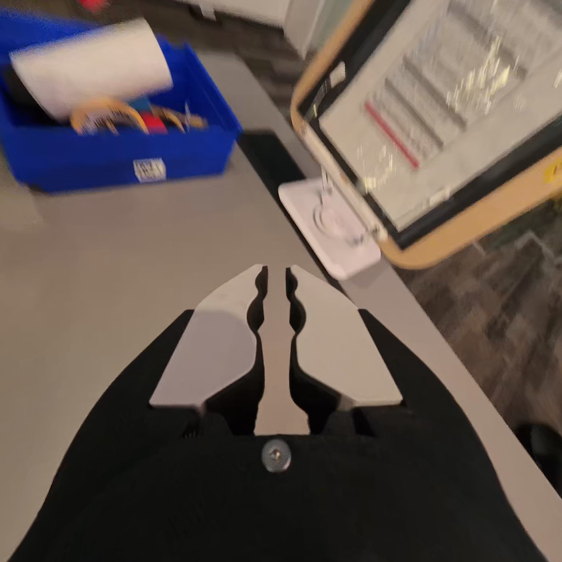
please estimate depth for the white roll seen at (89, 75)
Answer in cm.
I'd say 34.8cm.
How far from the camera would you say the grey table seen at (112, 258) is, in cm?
Roughly 33.5cm from the viewpoint.
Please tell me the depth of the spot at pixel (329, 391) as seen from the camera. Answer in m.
I'd estimate 0.066m.
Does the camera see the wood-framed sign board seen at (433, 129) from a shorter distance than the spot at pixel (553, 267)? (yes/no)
yes
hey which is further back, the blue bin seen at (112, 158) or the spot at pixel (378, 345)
The blue bin seen at (112, 158) is the more distant one.
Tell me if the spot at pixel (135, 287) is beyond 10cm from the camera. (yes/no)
yes
